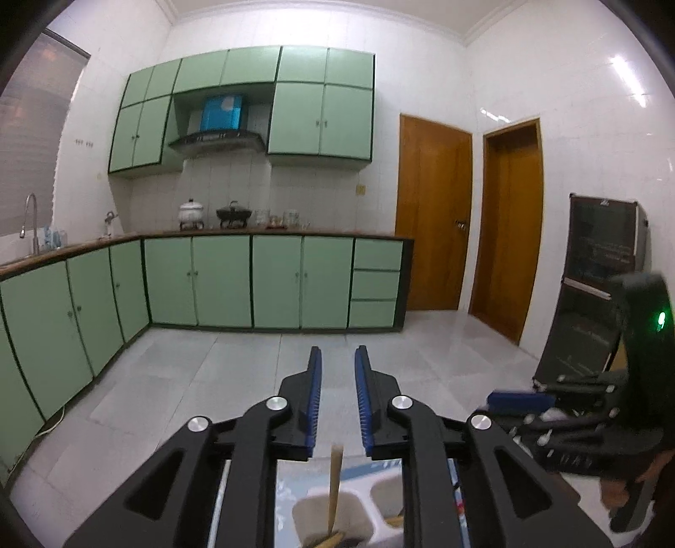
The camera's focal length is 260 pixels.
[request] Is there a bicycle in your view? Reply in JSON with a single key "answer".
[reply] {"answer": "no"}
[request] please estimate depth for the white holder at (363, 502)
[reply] 0.2 m
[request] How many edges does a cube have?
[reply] Twelve edges
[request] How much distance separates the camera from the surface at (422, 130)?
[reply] 2.2 m
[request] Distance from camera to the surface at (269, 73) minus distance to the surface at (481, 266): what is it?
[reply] -1.0 m
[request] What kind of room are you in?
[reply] You are in a kitchen with white tiled walls and a pale tiled floor.
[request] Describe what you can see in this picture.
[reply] Black gripper jaws reach toward a white container with compartments holding sticks, in a kitchen with green cabinets, two brown doors and a dark appliance on the right, where another black gripper is partly visible.
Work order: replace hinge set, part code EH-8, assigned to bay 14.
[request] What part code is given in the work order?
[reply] The part code is EH-8.
